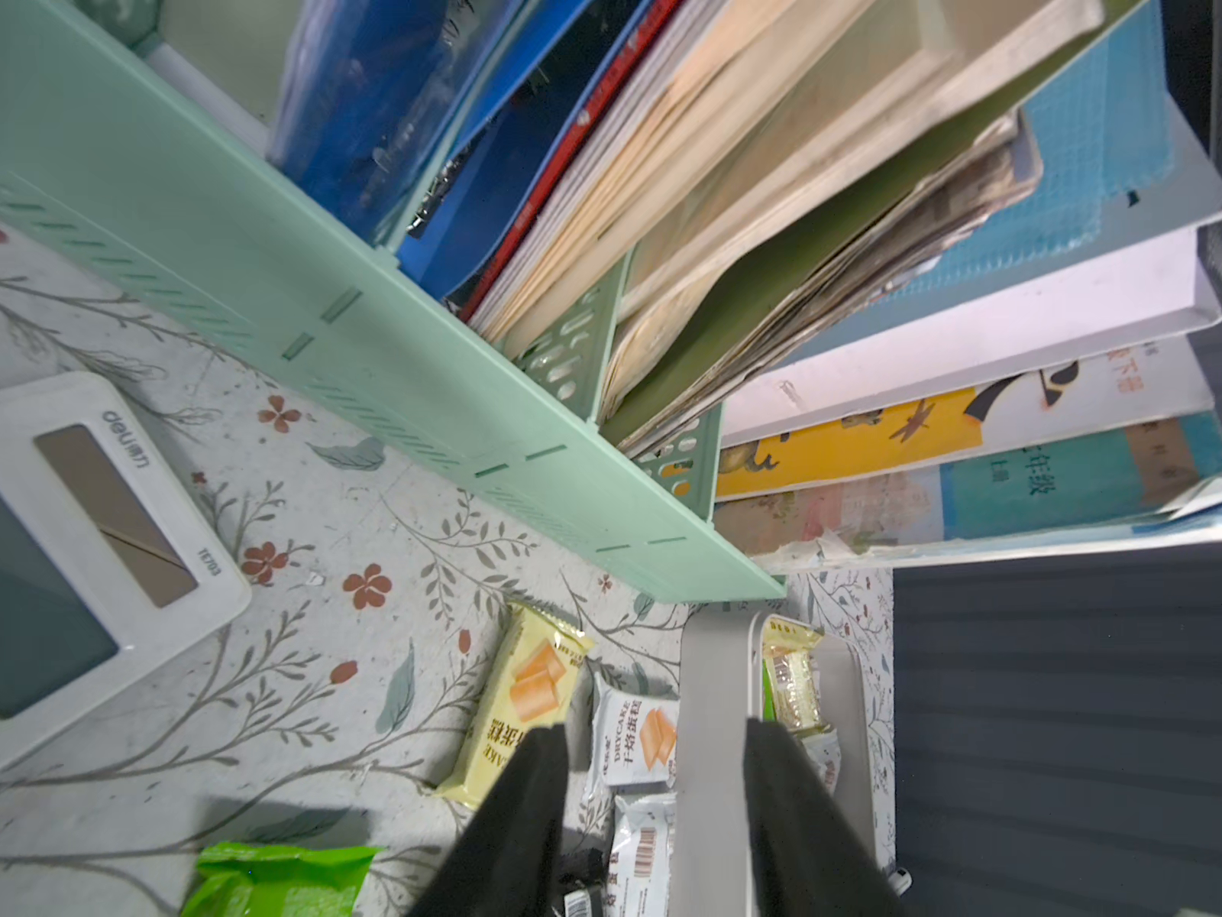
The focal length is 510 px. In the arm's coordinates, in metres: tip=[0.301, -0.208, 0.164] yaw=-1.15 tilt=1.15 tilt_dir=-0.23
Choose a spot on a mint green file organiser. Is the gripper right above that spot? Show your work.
Mint green file organiser: at (72, 141)
Going straight down, the gripper lands at: (309, 704)
Error right in the picture ~ -0.095 m
Error up in the picture ~ 0.120 m
Picture right, in the arm's axes = (cos(yaw), sin(yaw)) = (cos(-1.15), sin(-1.15)) = (0.408, -0.913)
Picture up, in the arm's axes = (-sin(yaw), cos(yaw)) = (0.913, 0.408)
Move = error right * picture right + error up * picture up = -0.095 * (0.408, -0.913) + 0.120 * (0.913, 0.408) = (0.071, 0.136) m
Target = tip + move = (0.301, -0.208) + (0.071, 0.136) = (0.372, -0.072) m
Distance to move = sqrt(0.071**2 + 0.136**2) = 0.153 m
Lined up (within 0.02 m)? 0.153 >= 0.02, so no
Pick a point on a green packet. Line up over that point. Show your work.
Green packet: at (255, 880)
Going straight down, the gripper lands at: (309, 704)
Error right in the picture ~ -0.010 m
Error up in the picture ~ -0.043 m
Picture right, in the arm's axes = (cos(yaw), sin(yaw)) = (cos(-1.15), sin(-1.15)) = (0.408, -0.913)
Picture up, in the arm's axes = (-sin(yaw), cos(yaw)) = (0.913, 0.408)
Move = error right * picture right + error up * picture up = -0.010 * (0.408, -0.913) + (-0.043) * (0.913, 0.408) = (-0.043, -0.008) m
Target = tip + move = (0.301, -0.208) + (-0.043, -0.008) = (0.258, -0.216) m
Distance to move = sqrt((-0.043)**2 + (-0.008)**2) = 0.044 m
Lined up before the move (within 0.02 m)? 0.044 >= 0.02, so no
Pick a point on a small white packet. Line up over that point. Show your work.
Small white packet: at (632, 857)
Going straight down, the gripper lands at: (309, 704)
Error right in the picture ~ 0.159 m
Error up in the picture ~ -0.076 m
Picture right, in the arm's axes = (cos(yaw), sin(yaw)) = (cos(-1.15), sin(-1.15)) = (0.408, -0.913)
Picture up, in the arm's axes = (-sin(yaw), cos(yaw)) = (0.913, 0.408)
Move = error right * picture right + error up * picture up = 0.159 * (0.408, -0.913) + (-0.076) * (0.913, 0.408) = (-0.005, -0.176) m
Target = tip + move = (0.301, -0.208) + (-0.005, -0.176) = (0.296, -0.384) m
Distance to move = sqrt((-0.005)**2 + (-0.176)**2) = 0.176 m
Lined up before the move (within 0.02 m)? 0.176 >= 0.02, so no
